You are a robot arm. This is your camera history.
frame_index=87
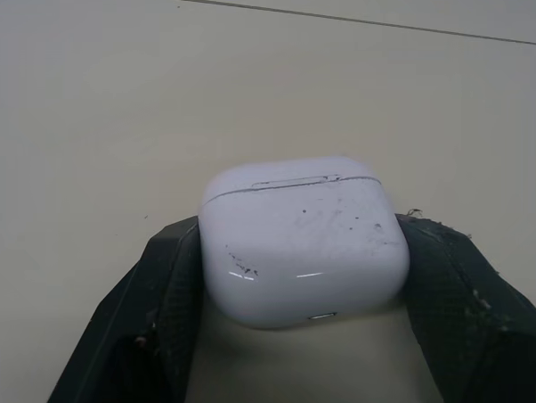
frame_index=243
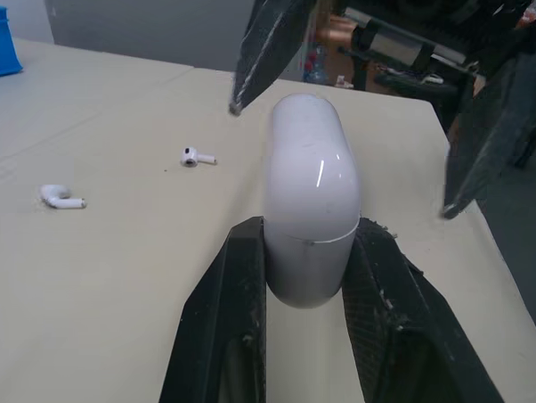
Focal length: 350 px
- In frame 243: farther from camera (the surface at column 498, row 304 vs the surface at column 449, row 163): the surface at column 498, row 304
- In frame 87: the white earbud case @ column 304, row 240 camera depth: 0.079 m
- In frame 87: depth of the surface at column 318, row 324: 0.091 m
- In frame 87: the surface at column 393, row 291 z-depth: 0.081 m
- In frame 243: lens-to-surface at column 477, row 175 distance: 0.086 m
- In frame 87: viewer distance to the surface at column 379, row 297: 0.080 m
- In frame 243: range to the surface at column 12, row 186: 0.251 m
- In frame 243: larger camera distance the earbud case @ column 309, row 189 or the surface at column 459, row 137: the surface at column 459, row 137
